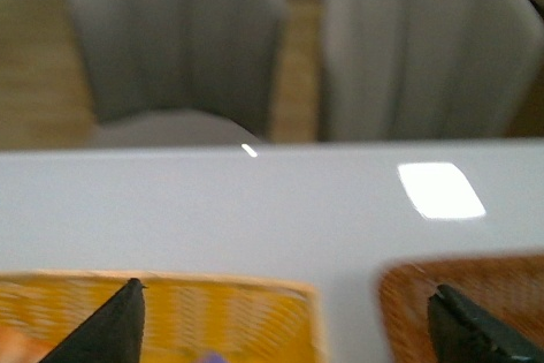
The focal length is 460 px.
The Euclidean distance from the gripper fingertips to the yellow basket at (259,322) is 0.274 metres.
